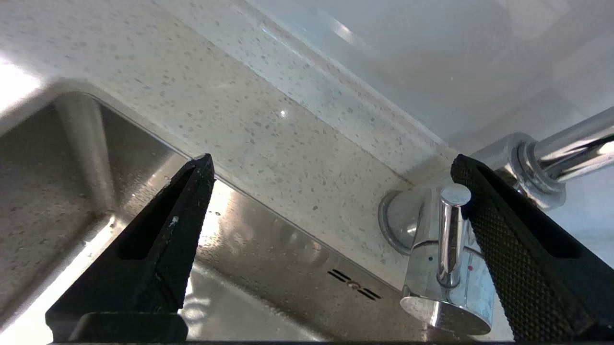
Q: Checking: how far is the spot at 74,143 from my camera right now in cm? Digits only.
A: 23.1
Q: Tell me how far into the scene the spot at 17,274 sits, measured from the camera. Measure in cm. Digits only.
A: 27.0
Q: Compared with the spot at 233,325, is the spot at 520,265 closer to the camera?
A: yes
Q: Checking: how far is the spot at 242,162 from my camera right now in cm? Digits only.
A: 21.7
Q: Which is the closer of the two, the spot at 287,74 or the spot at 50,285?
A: spot at 287,74
